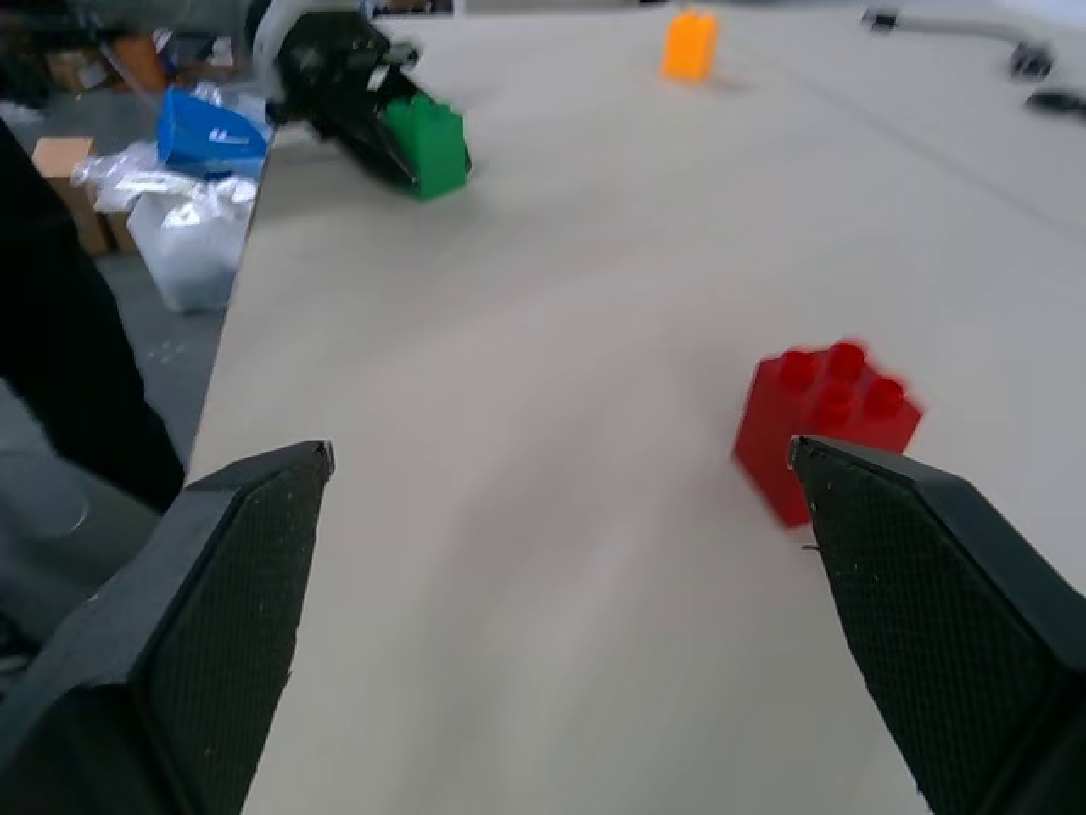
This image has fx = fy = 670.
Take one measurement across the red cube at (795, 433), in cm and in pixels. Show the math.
True size ~ 4.7 cm
Edge pixels: (744, 472), (876, 372)
Size in the image = sqrt((876 - 744)**2 + (472 - 372)**2) = 166 px
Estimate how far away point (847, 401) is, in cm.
17.0
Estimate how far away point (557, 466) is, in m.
0.210
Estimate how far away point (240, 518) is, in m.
0.071
